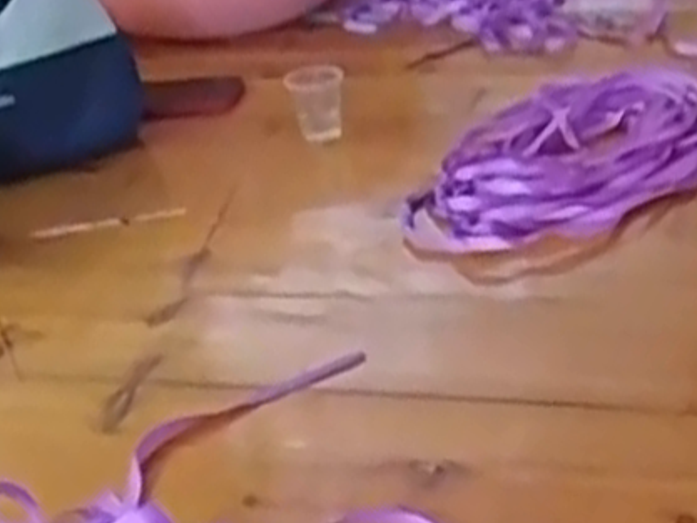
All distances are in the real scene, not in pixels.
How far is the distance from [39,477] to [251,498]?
144mm

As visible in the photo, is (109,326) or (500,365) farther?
(109,326)

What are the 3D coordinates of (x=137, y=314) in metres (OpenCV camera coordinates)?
(-0.144, 0.037, 0.875)

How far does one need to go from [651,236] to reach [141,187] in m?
0.475

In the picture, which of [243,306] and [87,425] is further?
[243,306]

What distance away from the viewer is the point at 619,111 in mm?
1055

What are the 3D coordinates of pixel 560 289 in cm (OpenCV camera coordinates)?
(13.6, 1.8, 79.7)

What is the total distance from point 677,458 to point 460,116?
20.04 inches

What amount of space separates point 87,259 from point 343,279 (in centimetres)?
21.2

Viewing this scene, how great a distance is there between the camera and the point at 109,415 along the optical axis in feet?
2.504

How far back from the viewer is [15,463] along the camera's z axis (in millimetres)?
740

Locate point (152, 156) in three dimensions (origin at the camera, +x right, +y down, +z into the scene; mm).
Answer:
(-179, -97, 1172)

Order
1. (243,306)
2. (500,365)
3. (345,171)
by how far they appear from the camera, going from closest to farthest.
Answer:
(500,365) → (243,306) → (345,171)

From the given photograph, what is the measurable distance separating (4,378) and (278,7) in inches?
28.63

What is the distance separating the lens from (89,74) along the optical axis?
1097 mm

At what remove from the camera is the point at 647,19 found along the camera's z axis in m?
1.324

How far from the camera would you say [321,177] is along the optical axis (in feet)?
3.670

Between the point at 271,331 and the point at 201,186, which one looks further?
the point at 201,186

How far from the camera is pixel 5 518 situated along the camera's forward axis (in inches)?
25.84

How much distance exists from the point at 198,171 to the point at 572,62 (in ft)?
1.292

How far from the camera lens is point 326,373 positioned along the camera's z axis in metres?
0.772

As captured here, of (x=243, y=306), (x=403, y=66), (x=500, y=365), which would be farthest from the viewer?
(x=403, y=66)

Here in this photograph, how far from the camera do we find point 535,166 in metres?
0.942
